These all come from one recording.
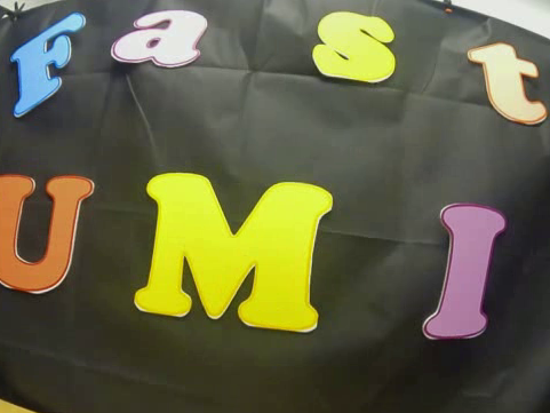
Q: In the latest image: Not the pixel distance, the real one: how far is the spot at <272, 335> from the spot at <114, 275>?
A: ~35.3 centimetres
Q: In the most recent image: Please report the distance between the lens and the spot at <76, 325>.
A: ~66.3 centimetres
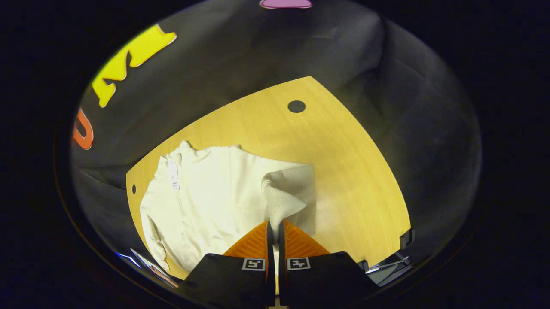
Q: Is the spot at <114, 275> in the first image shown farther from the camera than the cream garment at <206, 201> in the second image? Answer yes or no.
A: yes
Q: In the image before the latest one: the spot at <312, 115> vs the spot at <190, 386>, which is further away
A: the spot at <312, 115>
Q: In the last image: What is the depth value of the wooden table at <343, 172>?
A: ~31.0 centimetres
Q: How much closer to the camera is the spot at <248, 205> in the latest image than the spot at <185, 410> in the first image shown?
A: 31.6 centimetres
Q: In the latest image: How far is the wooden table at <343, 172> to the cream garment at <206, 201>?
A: ~37.6 centimetres
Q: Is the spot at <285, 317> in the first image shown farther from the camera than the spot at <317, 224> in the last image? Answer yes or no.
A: yes
